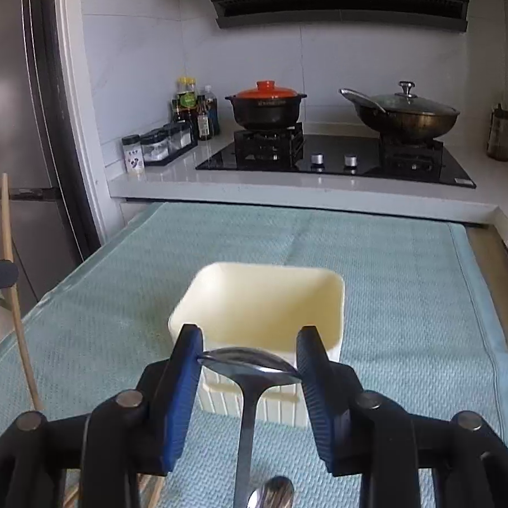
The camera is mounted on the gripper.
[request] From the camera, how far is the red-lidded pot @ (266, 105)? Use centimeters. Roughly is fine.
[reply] Approximately 94 cm.
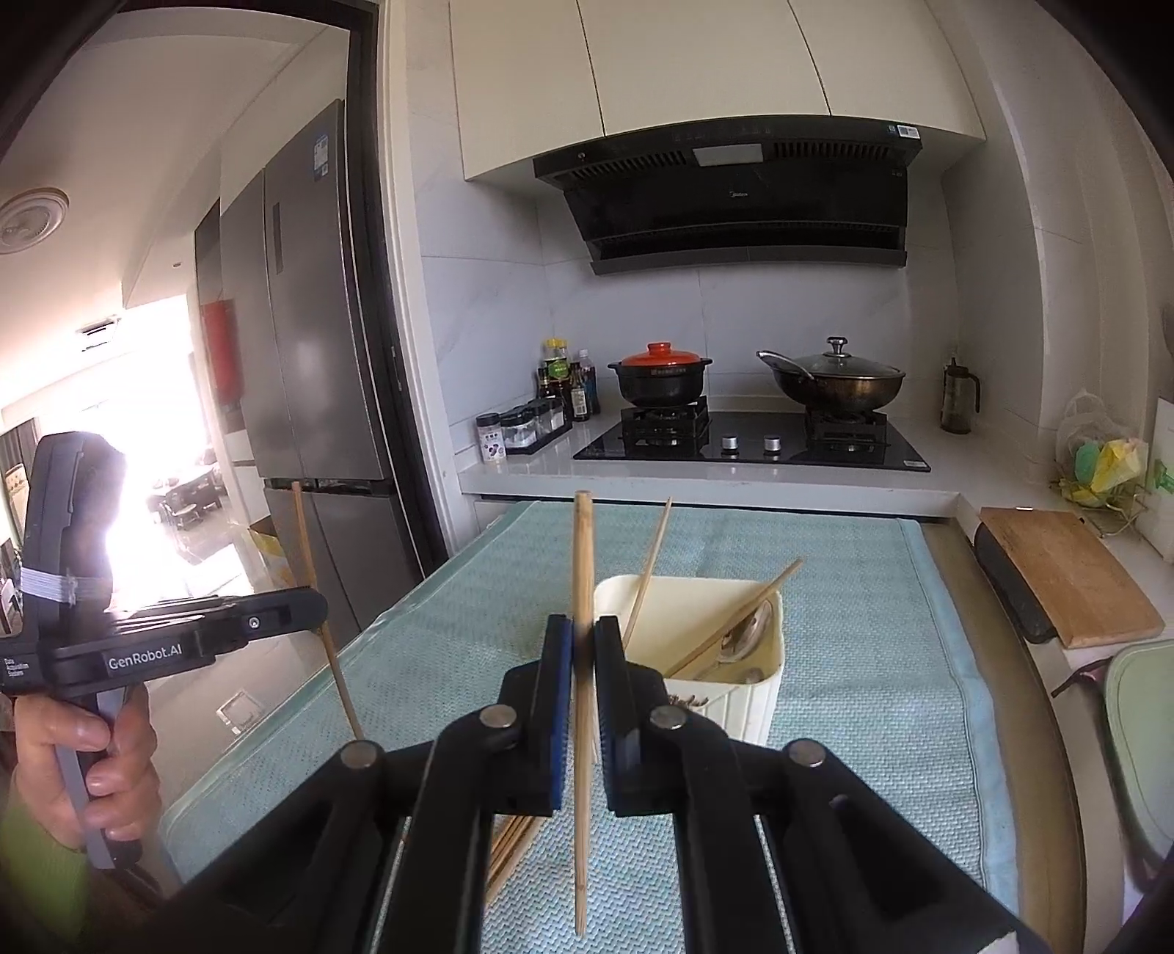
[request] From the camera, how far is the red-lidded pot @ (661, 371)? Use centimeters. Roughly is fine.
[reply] Approximately 98 cm.
